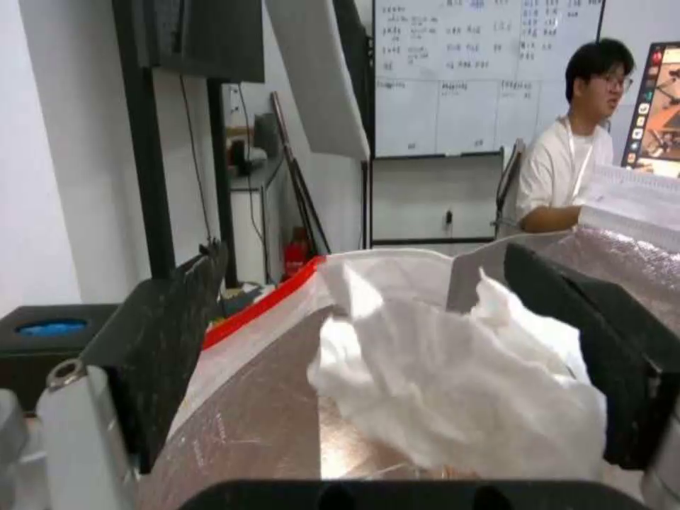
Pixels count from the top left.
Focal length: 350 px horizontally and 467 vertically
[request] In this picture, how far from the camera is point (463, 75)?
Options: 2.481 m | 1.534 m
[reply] 2.481 m
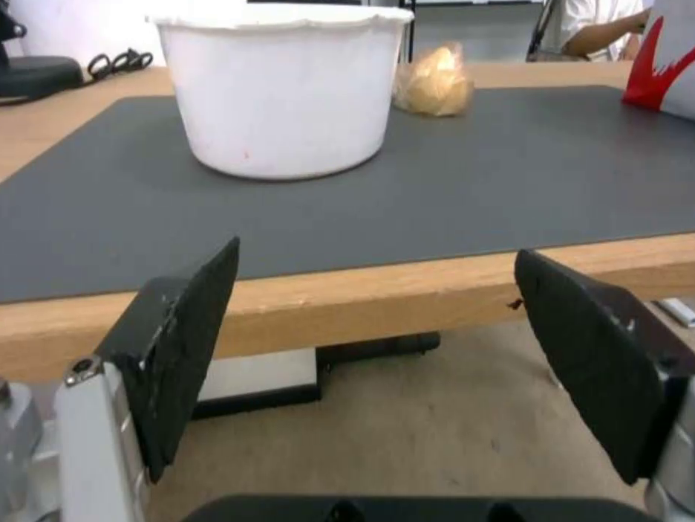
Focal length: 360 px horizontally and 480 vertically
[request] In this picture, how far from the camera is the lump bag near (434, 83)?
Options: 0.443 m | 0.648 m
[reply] 0.443 m
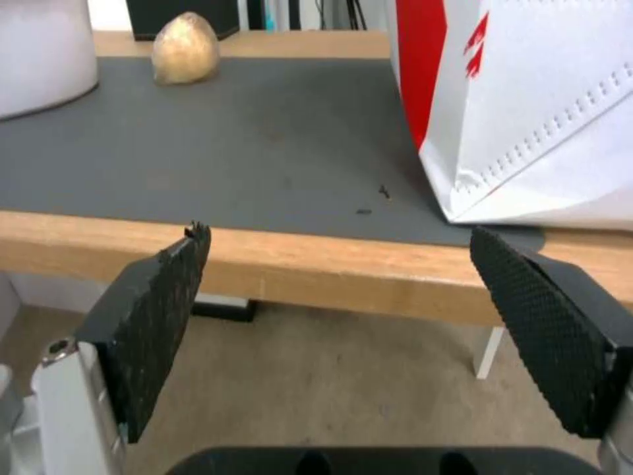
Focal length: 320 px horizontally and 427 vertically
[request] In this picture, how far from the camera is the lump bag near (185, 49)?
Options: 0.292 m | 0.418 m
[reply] 0.418 m
